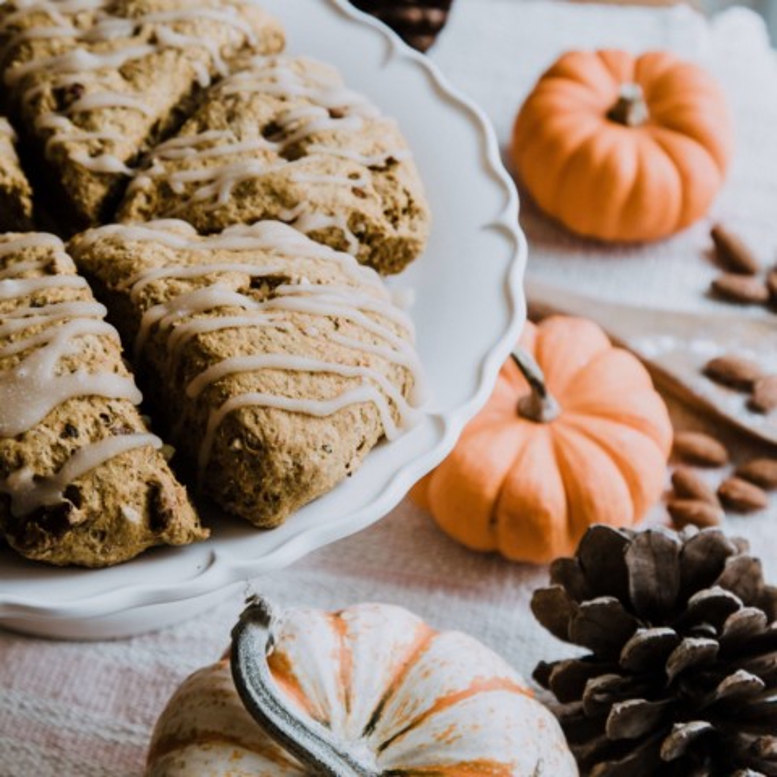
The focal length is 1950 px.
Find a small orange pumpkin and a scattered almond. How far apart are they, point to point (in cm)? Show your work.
Small orange pumpkin: at (556, 449), depth ~ 63.9 cm
Scattered almond: at (740, 288), depth ~ 72.2 cm
Gap in the image plane ~ 9.4 cm
Depth gap = 72.2 - 63.9 = 8.3 cm
Straight-line distance = sqrt(gap in the image plane**2 + depth gap**2) = sqrt(9.4**2 + 8.3**2) = 12.5 cm
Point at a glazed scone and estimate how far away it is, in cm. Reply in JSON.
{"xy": [258, 353], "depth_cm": 51.0}
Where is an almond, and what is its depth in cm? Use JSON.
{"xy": [734, 371], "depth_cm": 68.3}
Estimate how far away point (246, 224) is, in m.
0.551
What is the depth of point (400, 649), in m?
0.558
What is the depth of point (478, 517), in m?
0.629
